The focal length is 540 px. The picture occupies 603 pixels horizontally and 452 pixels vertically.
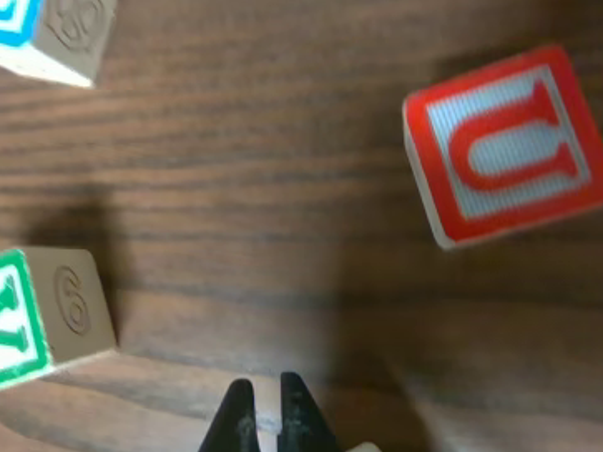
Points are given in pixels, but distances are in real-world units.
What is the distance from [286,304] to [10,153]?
0.319ft

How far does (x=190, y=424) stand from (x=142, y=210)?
0.06 metres

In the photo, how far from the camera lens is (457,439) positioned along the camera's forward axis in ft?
0.42

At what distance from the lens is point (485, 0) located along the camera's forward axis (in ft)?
0.44

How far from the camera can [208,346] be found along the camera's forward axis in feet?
0.46

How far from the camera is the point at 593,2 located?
5.13 inches

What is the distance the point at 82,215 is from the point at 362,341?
3.40 inches

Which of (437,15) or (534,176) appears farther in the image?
(437,15)

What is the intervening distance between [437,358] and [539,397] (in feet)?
0.08

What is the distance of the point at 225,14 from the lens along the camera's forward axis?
14.8 centimetres

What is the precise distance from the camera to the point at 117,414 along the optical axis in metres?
0.14

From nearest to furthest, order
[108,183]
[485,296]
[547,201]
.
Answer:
[547,201] → [485,296] → [108,183]

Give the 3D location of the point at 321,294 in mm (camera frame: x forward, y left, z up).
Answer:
(137, -5, -17)

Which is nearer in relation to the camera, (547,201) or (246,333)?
(547,201)

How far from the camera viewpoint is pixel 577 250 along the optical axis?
0.13m

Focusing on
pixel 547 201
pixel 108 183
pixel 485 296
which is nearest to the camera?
pixel 547 201

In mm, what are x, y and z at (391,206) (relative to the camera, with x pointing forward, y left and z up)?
(135, -22, 5)

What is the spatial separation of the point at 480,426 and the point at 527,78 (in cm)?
7.7

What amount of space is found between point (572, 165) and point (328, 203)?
5.7 centimetres

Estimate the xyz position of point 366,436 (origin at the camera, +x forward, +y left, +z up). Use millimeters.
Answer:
(132, -15, -51)

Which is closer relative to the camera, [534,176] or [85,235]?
[534,176]

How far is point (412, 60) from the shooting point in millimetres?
137

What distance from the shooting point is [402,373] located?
5.19 inches
